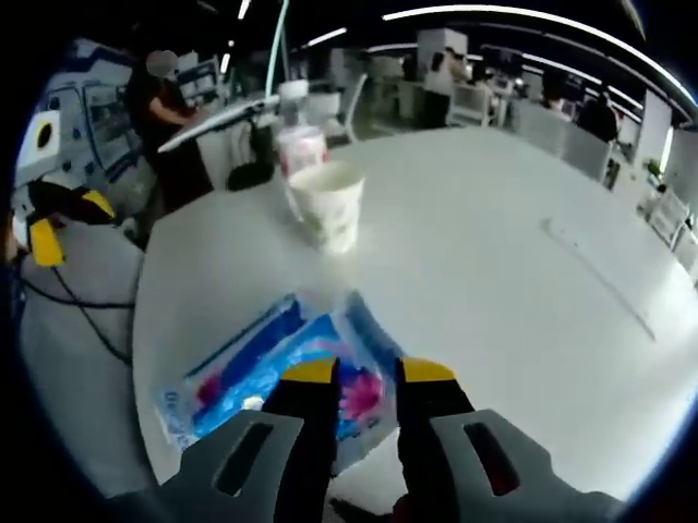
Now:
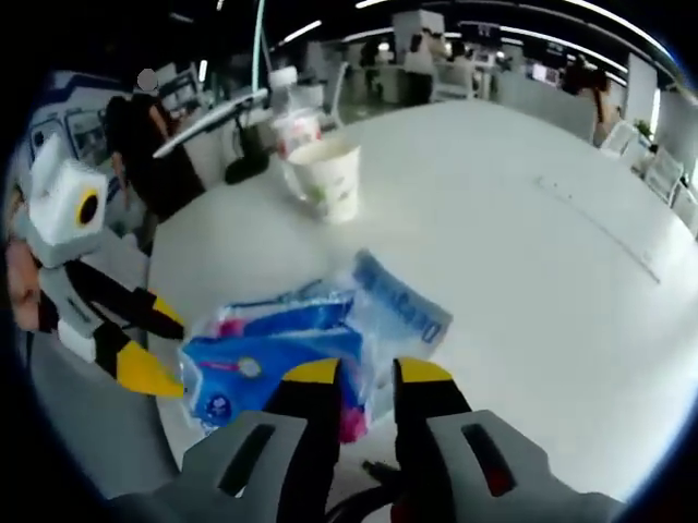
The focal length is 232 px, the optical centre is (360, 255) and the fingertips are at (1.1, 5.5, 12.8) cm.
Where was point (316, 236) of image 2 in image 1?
[310, 266]
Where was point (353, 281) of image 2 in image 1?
[341, 323]
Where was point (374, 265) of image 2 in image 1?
[363, 311]
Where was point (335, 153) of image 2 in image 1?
[336, 184]
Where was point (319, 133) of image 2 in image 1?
[325, 153]
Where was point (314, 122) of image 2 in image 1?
[321, 142]
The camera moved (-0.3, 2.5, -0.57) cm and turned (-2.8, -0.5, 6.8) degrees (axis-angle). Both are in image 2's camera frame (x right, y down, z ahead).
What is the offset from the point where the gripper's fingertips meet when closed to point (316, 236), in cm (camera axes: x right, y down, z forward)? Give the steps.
Same point in image 1: (310, 266)
Lens distortion: small
With the camera's turn undone = (310, 266) rotated by (2.8, 0.5, -6.8) degrees = (313, 260)
Disparity in y = 260 - 236 = 24 px
Pixels from centre = 260 - 255 = 5 px
Depth = (focal length * move down - pixels from centre * move ahead) / disparity = (232 * 2.5 - 5 * (-0.57)) / 24 = (580 - (-2.85)) / 24 = 582.85 / 24 = 24.3 cm
Right of the camera = (x - centre x) * depth / focal length = (316 - 360) * 24.3 / 232 = -4.6 cm
Down from the camera = (y - centre y) * depth / focal length = (236 - 255) * 24.3 / 232 = -2.0 cm
Offset = (right, down, depth) - fingertips = (-4.6, -2.0, 24.3) - (1.1, 5.5, 12.8) = (-5.7, -7.5, 11.5) cm
Is that point where the fingertips would close? no
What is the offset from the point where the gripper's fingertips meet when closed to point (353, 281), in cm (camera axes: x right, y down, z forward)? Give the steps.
Same point in image 1: (341, 323)
Lens distortion: small
With the camera's turn undone = (341, 323) rotated by (2.8, 0.5, -6.8) degrees = (351, 312)
Disparity in y = 312 - 281 = 31 px
Pixels from centre = 312 - 255 = 57 px
Depth = (focal length * move down - pixels from centre * move ahead) / disparity = (232 * 2.5 - 57 * (-0.57)) / 31 = (580 - (-32.49)) / 31 = 612.49 / 31 = 19.8 cm
Right of the camera = (x - centre x) * depth / focal length = (353 - 360) * 19.8 / 232 = -0.6 cm
Down from the camera = (y - centre y) * depth / focal length = (281 - 255) * 19.8 / 232 = 2.2 cm
Offset = (right, down, depth) - fingertips = (-0.6, 2.2, 19.8) - (1.1, 5.5, 12.8) = (-1.7, -3.3, 7.0) cm
Is that point where the fingertips would close? no
